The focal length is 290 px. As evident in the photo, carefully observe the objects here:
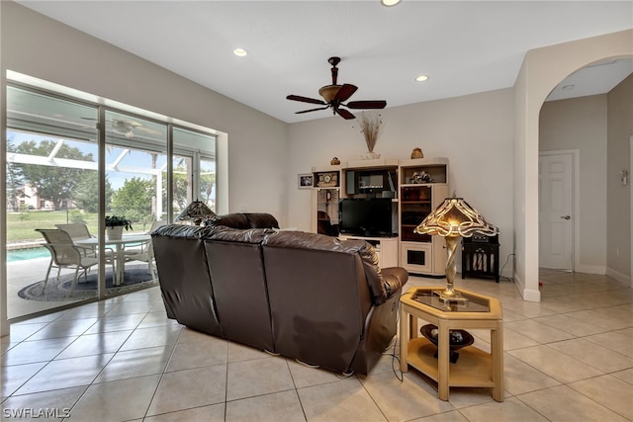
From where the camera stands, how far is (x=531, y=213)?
3.47 meters

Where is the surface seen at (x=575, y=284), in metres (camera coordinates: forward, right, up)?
(4.19, 3.80, -1.07)

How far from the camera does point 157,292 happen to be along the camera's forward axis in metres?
3.93

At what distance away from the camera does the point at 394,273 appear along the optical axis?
7.62ft

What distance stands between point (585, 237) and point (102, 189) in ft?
24.3

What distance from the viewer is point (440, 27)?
9.84 feet

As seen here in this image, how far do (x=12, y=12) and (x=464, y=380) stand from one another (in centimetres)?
476

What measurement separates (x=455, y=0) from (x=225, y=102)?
12.3 feet

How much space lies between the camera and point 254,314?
2.21 meters

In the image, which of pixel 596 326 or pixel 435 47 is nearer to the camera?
pixel 596 326

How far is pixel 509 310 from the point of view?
10.3 feet

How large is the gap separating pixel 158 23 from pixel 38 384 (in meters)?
3.28

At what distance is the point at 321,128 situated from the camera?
6277 millimetres

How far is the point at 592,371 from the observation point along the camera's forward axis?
2.00m

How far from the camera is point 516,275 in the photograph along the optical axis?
4.17 meters

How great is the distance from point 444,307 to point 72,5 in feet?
13.6

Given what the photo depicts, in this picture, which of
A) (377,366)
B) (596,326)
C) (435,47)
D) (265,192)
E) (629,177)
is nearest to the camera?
(377,366)

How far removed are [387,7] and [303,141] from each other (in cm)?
397

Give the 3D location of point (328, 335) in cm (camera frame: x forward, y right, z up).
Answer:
(191, 8, -83)

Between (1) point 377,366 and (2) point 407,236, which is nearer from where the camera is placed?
(1) point 377,366

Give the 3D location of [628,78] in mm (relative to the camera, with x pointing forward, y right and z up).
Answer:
(4133, 4519, 1919)

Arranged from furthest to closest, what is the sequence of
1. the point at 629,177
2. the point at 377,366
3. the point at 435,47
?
the point at 629,177 > the point at 435,47 > the point at 377,366
